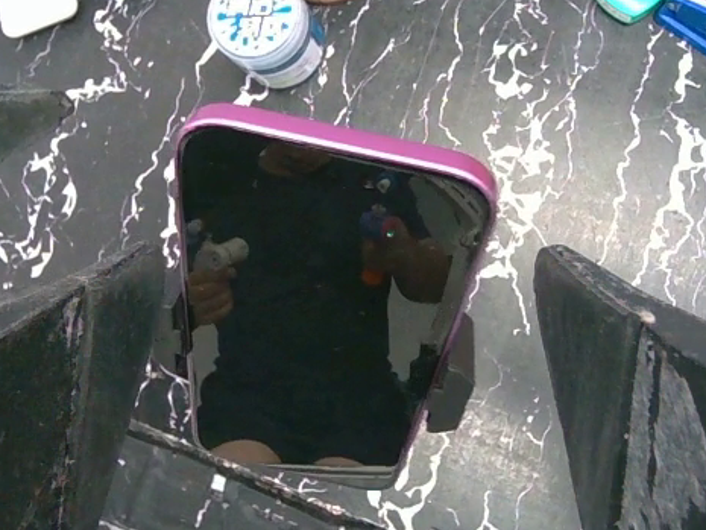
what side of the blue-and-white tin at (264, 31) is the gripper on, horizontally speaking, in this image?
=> Right.
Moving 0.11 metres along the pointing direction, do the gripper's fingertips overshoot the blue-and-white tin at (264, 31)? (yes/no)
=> No.
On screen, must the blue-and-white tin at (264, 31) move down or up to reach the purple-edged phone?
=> Down.
